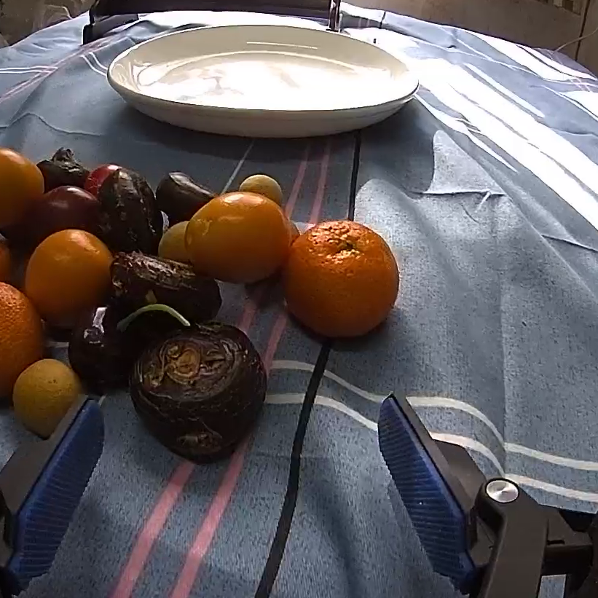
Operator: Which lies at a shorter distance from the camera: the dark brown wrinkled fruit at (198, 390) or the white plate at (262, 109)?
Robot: The dark brown wrinkled fruit, I think.
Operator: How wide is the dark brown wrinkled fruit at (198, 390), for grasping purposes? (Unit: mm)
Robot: Just about 41 mm.
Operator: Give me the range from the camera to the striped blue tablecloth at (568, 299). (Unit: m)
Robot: Roughly 0.175 m from the viewpoint.
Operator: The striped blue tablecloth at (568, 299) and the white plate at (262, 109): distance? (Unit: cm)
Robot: They're about 19.8 cm apart.
